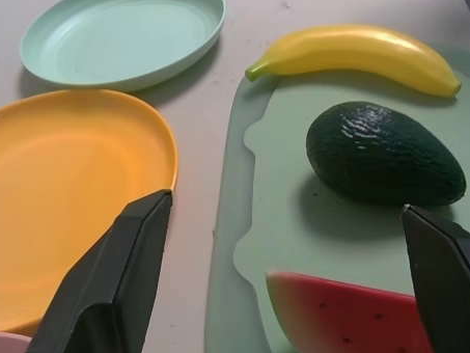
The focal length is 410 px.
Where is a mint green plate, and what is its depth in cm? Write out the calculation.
Position in the image: (125, 33)
Edge pixels: (22, 60), (224, 10)
Apparent size = sqrt((224 - 22)^2 + (60 - 10)^2) = 208 px
Real size: about 19.7 cm
Depth = focal length * real size / apparent size = 410 * 19.7 / 208 = 38.8 cm
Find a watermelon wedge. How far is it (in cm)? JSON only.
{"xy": [360, 334], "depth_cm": 15.5}
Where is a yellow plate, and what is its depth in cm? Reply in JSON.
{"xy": [23, 188], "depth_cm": 30.3}
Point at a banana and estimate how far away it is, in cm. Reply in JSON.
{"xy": [362, 48], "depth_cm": 32.2}
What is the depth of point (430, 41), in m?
0.360
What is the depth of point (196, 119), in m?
0.334
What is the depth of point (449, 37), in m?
0.358
